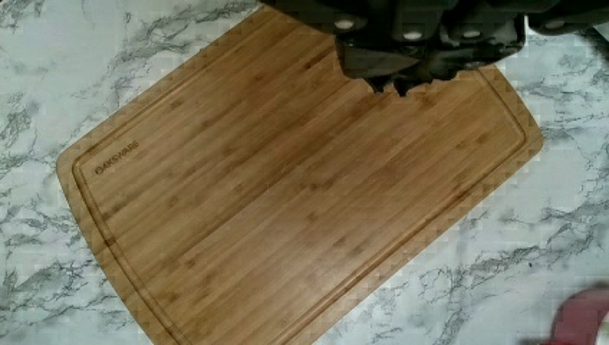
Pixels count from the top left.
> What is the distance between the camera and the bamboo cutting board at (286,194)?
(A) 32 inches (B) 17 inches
B
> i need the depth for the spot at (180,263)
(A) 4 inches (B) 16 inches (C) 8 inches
B
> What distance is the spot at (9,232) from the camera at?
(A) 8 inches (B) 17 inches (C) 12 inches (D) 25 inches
B
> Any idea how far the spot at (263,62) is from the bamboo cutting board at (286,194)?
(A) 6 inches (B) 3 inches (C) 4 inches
A
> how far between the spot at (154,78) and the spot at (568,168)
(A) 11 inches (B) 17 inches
B
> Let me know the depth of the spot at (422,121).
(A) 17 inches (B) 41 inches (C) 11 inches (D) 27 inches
A
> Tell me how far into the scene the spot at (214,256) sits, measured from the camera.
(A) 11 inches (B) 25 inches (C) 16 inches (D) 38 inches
C
